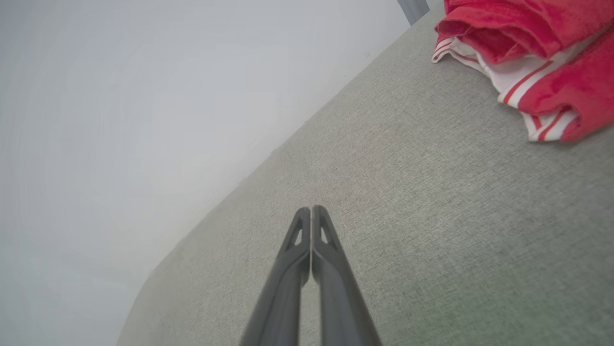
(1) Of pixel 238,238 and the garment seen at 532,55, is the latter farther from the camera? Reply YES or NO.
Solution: NO
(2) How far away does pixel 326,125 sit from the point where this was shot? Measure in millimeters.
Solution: 324 mm
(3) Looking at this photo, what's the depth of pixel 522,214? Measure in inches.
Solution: 4.9 in
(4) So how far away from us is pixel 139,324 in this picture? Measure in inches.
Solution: 17.3 in
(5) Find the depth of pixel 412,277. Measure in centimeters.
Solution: 14.7 cm
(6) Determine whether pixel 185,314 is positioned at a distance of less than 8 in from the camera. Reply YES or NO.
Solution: NO
